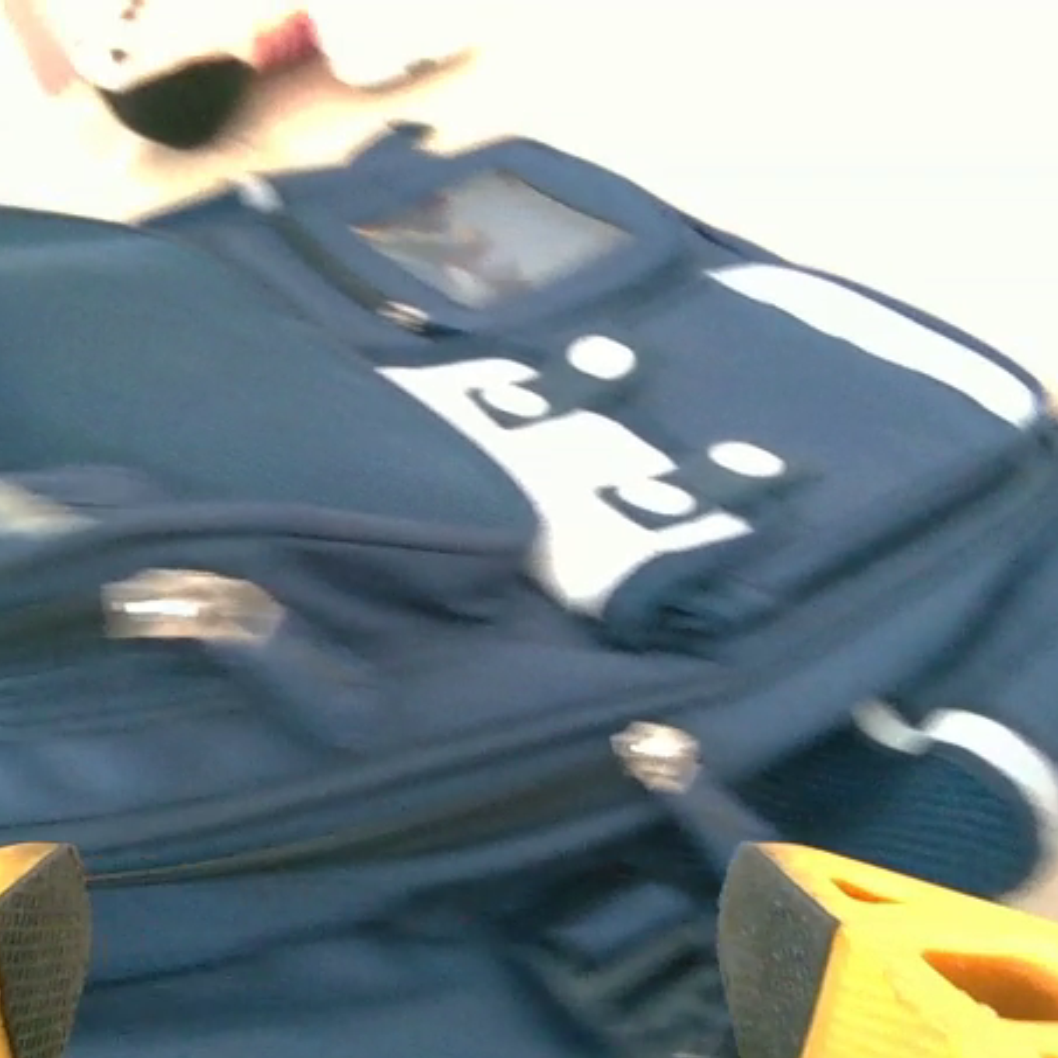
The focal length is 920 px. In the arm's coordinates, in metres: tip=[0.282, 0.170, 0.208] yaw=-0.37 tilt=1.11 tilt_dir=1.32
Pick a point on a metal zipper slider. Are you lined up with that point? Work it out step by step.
Metal zipper slider: at (164, 601)
Spot straight below the gripper: (517, 1031)
Error right in the picture ≈ -0.038 m
Error up in the picture ≈ 0.046 m
Picture right, in the arm's axes = (cos(yaw), sin(yaw)) = (cos(-0.37), sin(-0.37)) = (0.932, -0.362)
Picture up, in the arm's axes = (-sin(yaw), cos(yaw)) = (0.362, 0.932)
Move = error right × picture right + error up × picture up = -0.038 × (0.932, -0.362) + 0.046 × (0.362, 0.932) = (-0.019, 0.057) m
New position = tip + move = (0.282, 0.170) + (-0.019, 0.057) = (0.263, 0.227) m
Length of the move = √((-0.019)² + 0.057²) = 0.060 m
Lined up (within 0.02 m)? 0.060 ≥ 0.02, so no
